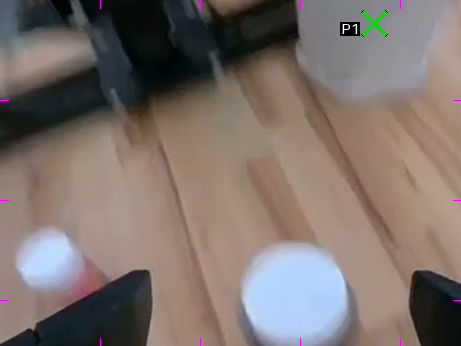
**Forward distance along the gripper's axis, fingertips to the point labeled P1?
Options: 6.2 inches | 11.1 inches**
11.1 inches

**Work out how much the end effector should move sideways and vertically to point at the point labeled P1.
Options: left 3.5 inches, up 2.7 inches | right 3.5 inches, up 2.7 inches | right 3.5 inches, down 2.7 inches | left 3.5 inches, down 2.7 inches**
right 3.5 inches, up 2.7 inches

